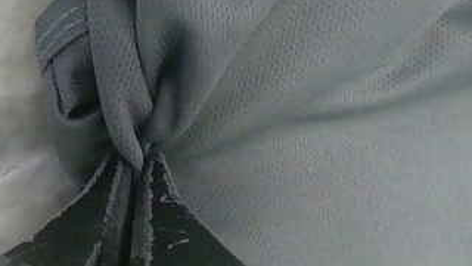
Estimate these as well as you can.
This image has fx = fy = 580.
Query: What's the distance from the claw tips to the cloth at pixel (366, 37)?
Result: Distance is 2.7 inches.
